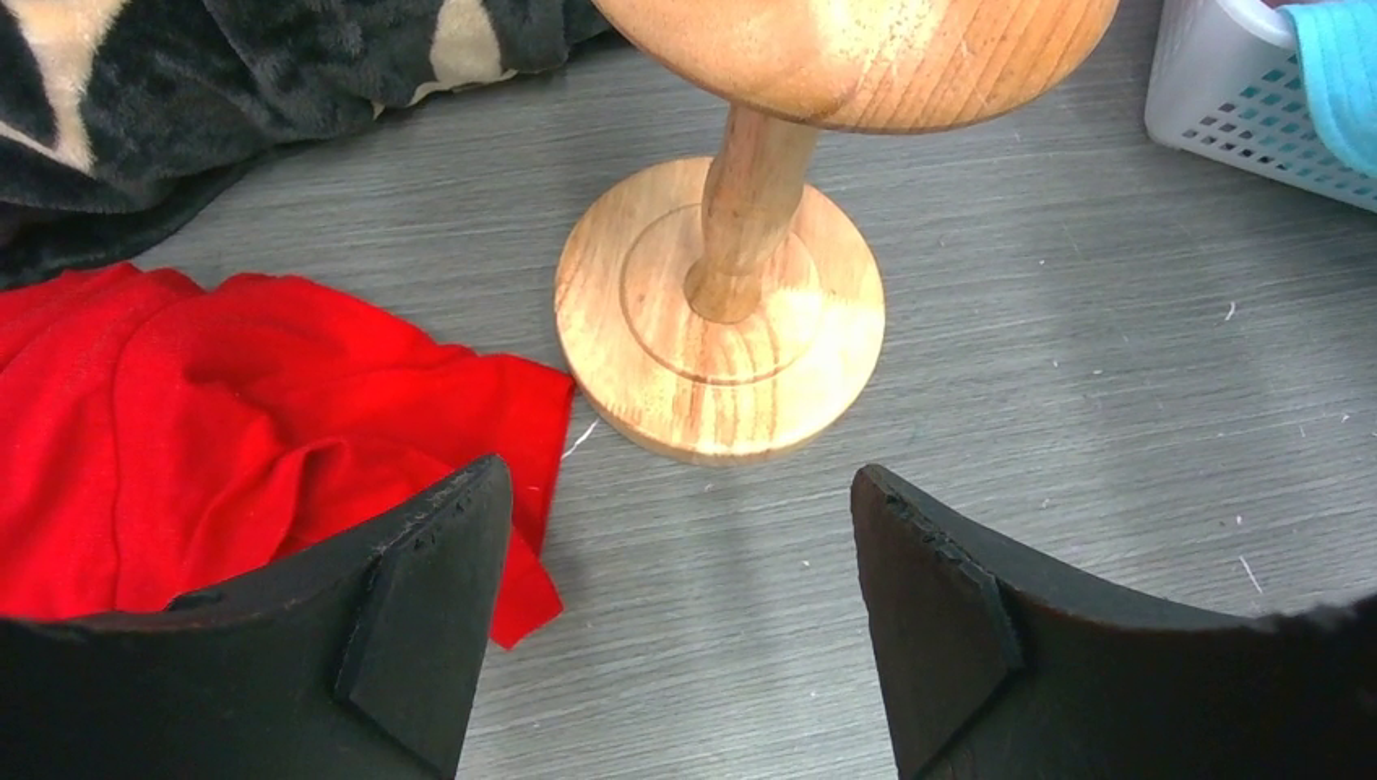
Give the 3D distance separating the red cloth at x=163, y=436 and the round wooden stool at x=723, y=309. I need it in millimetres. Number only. 214
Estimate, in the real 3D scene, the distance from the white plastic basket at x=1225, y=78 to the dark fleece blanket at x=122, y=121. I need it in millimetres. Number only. 478
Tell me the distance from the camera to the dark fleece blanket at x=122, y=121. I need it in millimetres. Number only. 262
